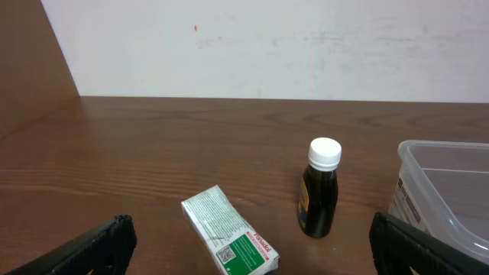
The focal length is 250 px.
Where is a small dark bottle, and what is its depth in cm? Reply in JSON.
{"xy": [318, 192], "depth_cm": 24.4}
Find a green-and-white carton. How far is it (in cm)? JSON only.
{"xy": [245, 256], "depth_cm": 22.9}
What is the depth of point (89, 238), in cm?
7.5
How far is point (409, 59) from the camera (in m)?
0.52
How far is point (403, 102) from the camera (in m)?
0.57
